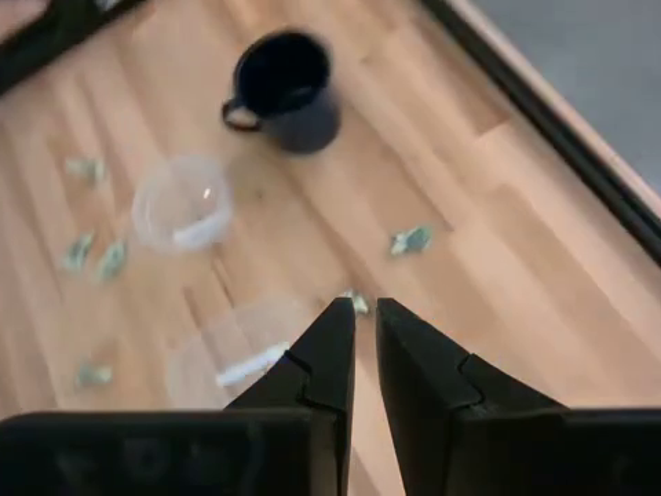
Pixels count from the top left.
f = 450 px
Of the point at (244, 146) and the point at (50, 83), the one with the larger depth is the point at (50, 83).
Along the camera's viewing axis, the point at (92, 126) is 23.2 inches out.
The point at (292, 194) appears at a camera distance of 19.4 inches.
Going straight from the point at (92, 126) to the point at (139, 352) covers 12.3 inches.
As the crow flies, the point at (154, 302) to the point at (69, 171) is 9.0 inches.
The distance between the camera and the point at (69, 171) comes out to 22.7 inches.
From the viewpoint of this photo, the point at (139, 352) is 19.0 inches away.
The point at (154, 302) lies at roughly 19.5 inches from the camera.
